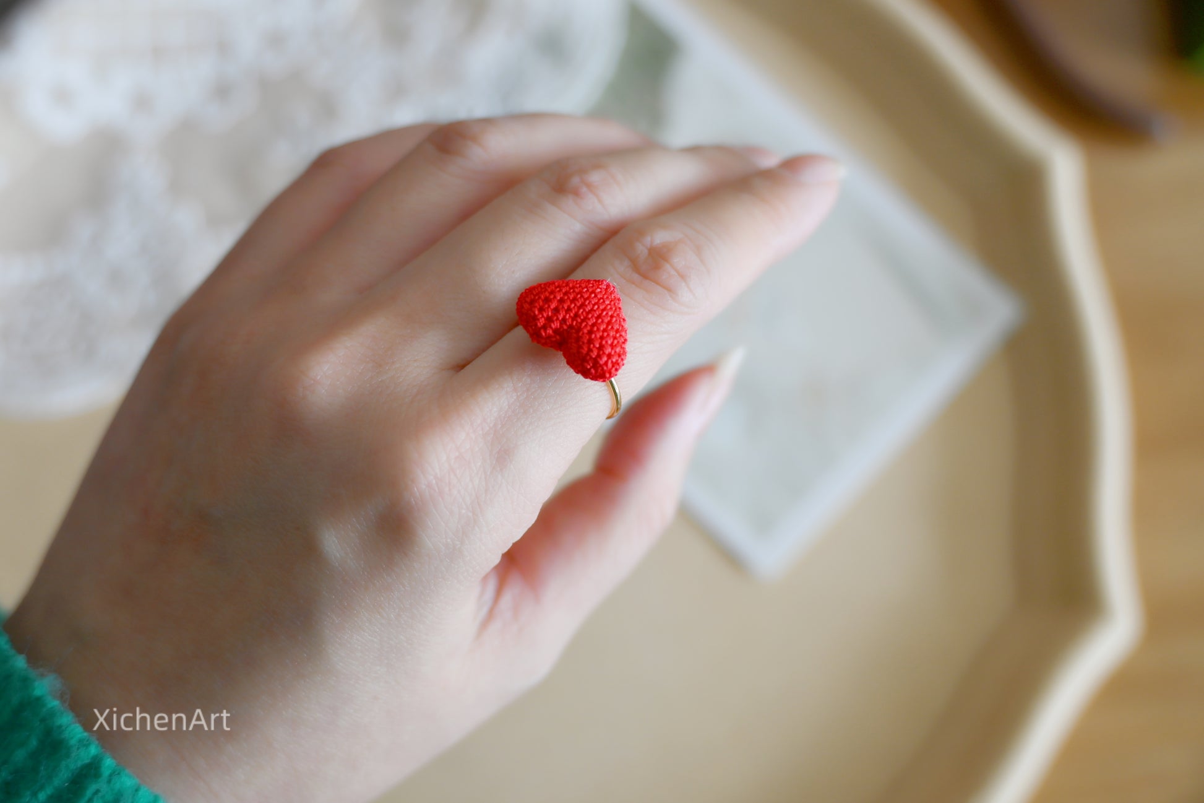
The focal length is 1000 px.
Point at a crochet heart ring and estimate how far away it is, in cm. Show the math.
Pixel: (579, 327)
Edge pixels: (539, 283), (622, 407)
Size in the image = sqrt((622 - 539)^2 + (407 - 283)^2) = 149 px
Real size: about 2.5 cm
Depth = focal length * real size / size in the image = 1000 * 2.5 / 149 = 16.8 cm
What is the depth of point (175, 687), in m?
0.18
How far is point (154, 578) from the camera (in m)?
0.18
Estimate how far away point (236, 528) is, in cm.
18.0
